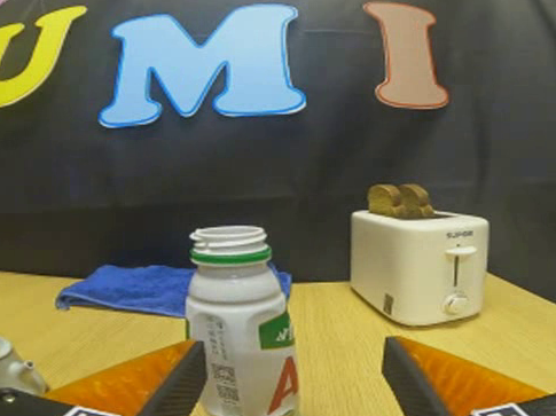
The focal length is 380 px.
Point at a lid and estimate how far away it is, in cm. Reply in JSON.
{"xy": [226, 245], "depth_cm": 17.4}
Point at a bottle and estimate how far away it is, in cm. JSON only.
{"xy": [241, 328], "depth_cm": 17.5}
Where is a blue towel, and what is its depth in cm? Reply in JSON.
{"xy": [124, 288], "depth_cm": 50.1}
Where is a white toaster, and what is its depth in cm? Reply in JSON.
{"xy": [420, 257], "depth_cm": 36.9}
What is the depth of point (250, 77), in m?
0.568
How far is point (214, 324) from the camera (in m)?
0.175
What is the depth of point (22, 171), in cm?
60.4
